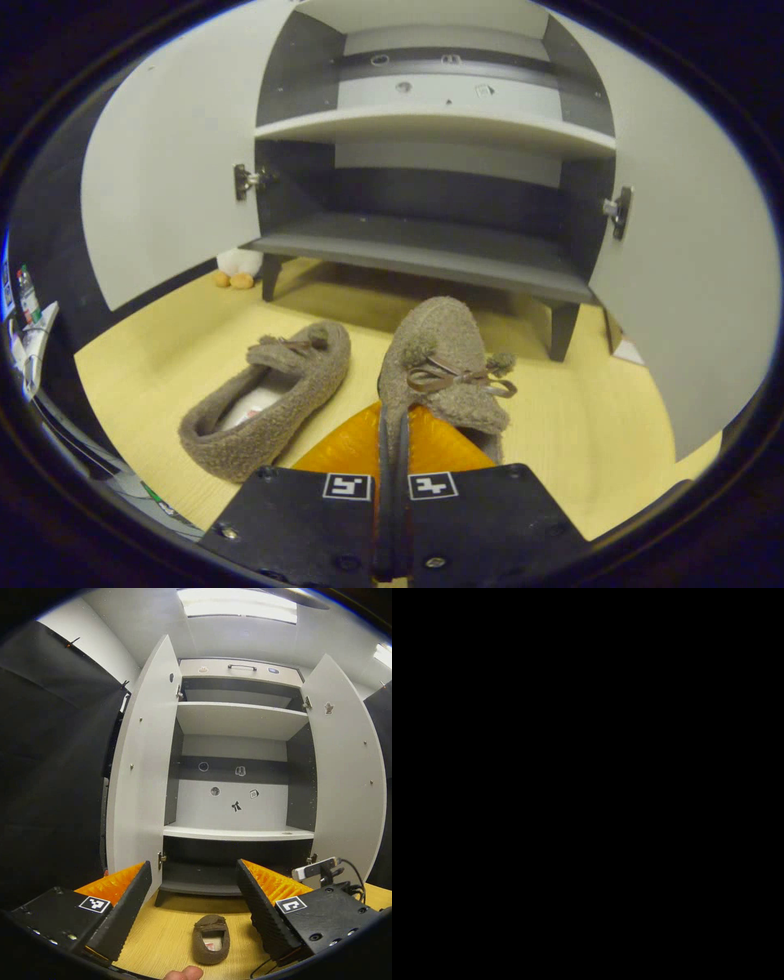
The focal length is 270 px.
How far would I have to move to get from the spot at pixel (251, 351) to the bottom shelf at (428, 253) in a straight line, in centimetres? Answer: 22.5 cm.
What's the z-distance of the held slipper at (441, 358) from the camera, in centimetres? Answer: 15.0 cm.
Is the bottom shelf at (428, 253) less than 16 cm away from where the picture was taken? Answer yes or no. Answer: No.
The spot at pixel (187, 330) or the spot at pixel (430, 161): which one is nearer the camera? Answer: The spot at pixel (187, 330).
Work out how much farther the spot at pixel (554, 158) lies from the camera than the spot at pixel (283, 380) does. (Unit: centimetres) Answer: 10.8 cm.
